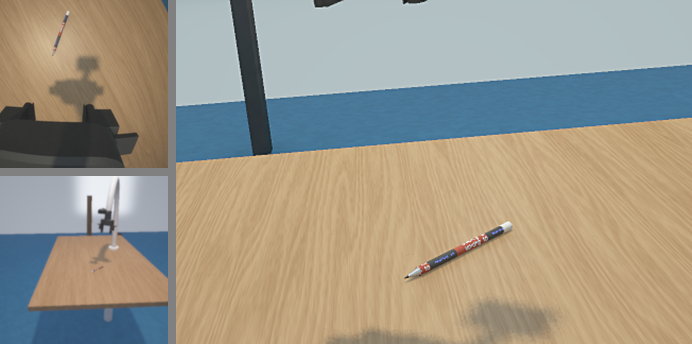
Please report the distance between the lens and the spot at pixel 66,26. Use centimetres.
31.9
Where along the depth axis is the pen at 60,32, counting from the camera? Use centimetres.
31.4
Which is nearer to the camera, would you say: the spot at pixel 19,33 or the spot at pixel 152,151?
spot at pixel 19,33
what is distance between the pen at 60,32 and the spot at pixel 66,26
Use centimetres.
2.3
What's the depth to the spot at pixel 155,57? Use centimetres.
37.5
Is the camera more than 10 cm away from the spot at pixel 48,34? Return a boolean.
True
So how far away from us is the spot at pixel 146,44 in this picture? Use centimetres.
36.2
